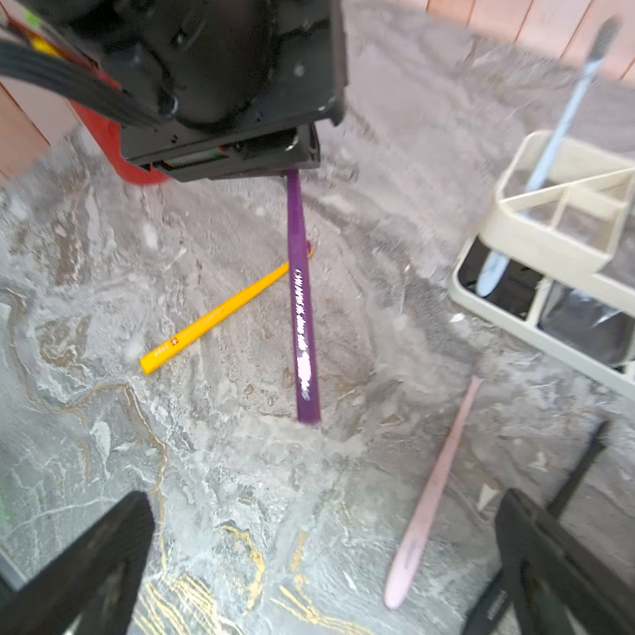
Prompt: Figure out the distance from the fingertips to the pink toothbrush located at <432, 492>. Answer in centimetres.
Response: 20

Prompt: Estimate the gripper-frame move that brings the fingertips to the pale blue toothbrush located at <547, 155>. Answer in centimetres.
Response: right: 15; up: 6; forward: 20

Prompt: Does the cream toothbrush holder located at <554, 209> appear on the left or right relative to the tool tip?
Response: right

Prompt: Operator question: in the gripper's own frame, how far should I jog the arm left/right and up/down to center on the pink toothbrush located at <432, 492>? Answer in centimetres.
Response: right: 8; down: 14

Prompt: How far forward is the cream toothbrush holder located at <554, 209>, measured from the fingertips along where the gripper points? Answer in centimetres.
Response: 18

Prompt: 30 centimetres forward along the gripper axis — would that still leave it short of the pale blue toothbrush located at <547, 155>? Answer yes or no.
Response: No.

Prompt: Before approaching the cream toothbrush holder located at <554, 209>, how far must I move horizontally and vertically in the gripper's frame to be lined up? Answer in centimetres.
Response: right: 15; up: 3

